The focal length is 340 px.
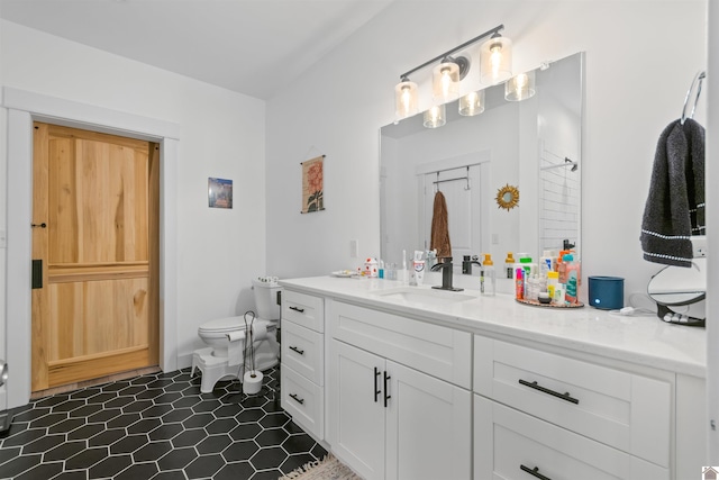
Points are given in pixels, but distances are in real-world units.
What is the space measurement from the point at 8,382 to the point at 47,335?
38 cm

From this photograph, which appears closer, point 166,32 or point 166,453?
point 166,453

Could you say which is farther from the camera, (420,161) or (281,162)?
(281,162)

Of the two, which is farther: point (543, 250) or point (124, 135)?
point (124, 135)

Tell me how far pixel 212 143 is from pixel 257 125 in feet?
1.72

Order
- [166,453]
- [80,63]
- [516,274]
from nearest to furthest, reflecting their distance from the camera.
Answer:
[516,274], [166,453], [80,63]

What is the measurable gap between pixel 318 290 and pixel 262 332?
123 cm

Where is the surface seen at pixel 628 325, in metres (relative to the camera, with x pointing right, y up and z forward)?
(0.81, -0.26, 1.03)

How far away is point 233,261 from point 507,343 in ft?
9.42

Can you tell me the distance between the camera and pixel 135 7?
2186 millimetres

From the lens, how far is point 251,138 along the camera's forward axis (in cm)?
348

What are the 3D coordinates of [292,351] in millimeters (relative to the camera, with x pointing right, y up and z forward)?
(-392, -653, 2008)

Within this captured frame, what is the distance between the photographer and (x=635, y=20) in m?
1.25

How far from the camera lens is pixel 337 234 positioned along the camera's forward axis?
8.68ft

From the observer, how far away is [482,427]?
1.08m

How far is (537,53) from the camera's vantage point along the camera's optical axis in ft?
4.99

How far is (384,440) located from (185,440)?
4.00 feet

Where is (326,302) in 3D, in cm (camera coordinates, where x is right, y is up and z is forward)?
(-17, -32, 175)

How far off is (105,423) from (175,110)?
244 cm

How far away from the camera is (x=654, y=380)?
0.78m

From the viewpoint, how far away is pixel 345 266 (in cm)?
257

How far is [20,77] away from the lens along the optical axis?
236 centimetres

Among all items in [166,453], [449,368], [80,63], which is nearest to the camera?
[449,368]
